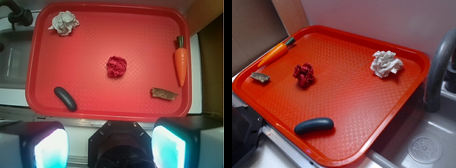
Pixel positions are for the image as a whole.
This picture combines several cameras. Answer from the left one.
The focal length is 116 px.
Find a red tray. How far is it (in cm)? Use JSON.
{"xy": [105, 16], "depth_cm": 31.1}
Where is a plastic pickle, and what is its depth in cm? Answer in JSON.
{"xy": [65, 98], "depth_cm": 27.6}
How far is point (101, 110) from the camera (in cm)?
29.0
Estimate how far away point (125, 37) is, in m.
0.305
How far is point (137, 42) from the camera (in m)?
0.305
